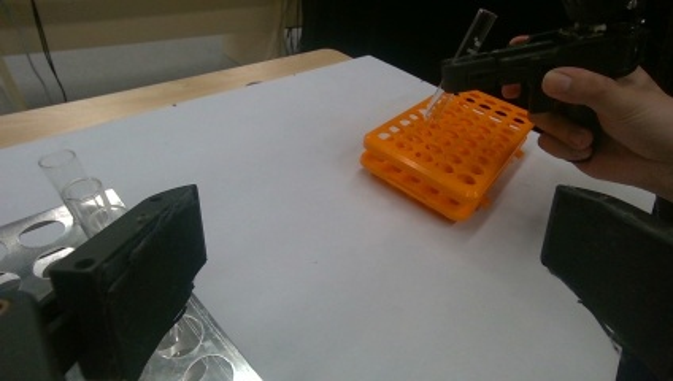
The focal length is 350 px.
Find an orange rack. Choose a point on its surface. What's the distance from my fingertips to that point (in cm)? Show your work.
Where the fingertips would meet: at (367, 210), depth: about 11.2 cm
Orange rack: at (440, 156), depth: about 34.0 cm
Ahead = object depth - fingertip depth = 34.0 - 11.2 = 22.8 cm
Right of the fingertips: about 9.4 cm
Down from the fingertips: about -4.0 cm
Total distance = sqrt(ahead^2 + right^2 + down^2) = sqrt(22.8^2 + 9.4^2 + (-4.0)^2) = 25.0 cm
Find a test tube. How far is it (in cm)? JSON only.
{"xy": [484, 19], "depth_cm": 26.0}
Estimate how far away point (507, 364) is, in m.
0.235
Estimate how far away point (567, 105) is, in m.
0.279
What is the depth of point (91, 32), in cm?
127.5
